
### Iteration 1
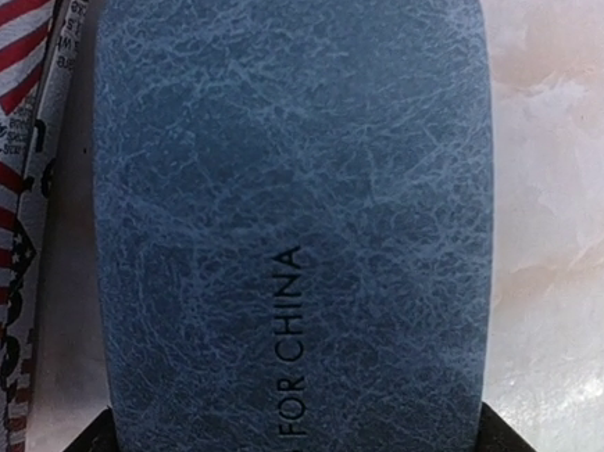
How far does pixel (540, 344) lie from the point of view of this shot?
Roughly 113 mm.


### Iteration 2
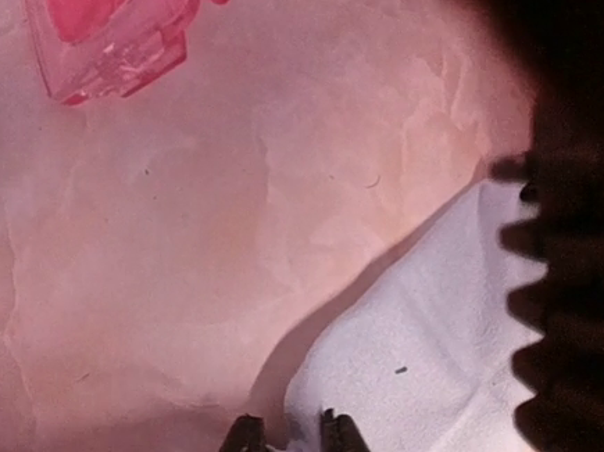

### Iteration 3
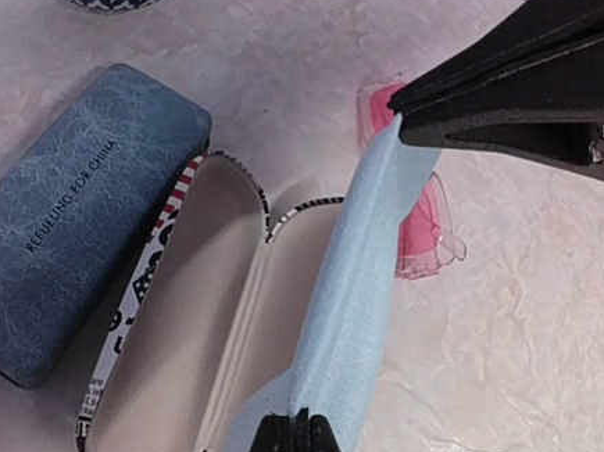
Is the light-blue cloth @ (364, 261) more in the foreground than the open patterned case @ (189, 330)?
Yep.

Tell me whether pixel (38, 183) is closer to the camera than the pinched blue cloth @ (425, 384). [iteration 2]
Yep.

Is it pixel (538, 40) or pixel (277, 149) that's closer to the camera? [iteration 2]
Pixel (277, 149).


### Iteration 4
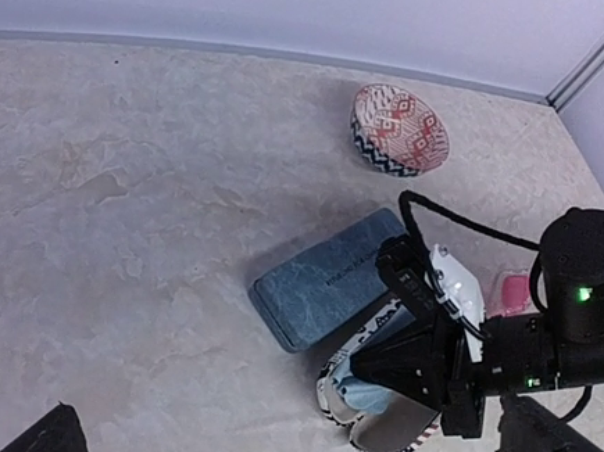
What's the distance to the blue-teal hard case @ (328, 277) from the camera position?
Roughly 396 mm.

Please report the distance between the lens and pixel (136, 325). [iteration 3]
Roughly 187 mm.

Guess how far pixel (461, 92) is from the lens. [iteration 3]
Roughly 129 mm.

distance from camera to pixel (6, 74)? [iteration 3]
Roughly 247 mm.

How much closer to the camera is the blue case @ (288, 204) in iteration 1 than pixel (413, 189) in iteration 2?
51 mm.

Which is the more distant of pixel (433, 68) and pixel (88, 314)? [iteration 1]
Pixel (88, 314).

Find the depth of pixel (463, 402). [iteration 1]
Roughly 77 mm.

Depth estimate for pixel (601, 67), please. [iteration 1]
Roughly 104 mm.

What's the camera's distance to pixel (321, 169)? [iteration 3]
Roughly 299 mm.

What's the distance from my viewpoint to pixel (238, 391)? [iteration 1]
Roughly 76 mm.

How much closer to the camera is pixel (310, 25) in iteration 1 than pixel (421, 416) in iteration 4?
272 mm.

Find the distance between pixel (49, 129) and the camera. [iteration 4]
Roughly 400 mm.

